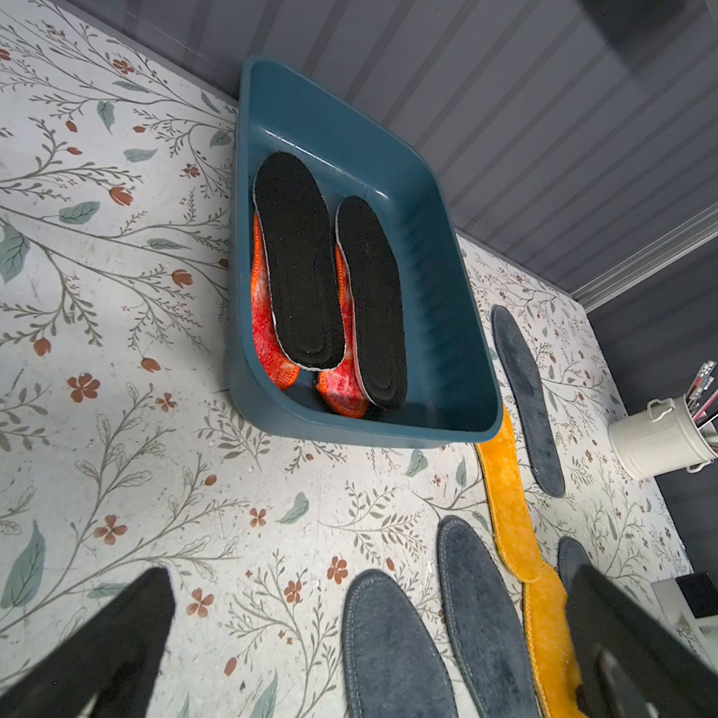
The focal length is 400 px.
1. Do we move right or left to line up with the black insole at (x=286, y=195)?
Pretty sure it's left.
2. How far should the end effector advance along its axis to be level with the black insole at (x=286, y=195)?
34.0 cm or so.
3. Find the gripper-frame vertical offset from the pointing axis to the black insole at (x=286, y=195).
Move 4.5 cm up.
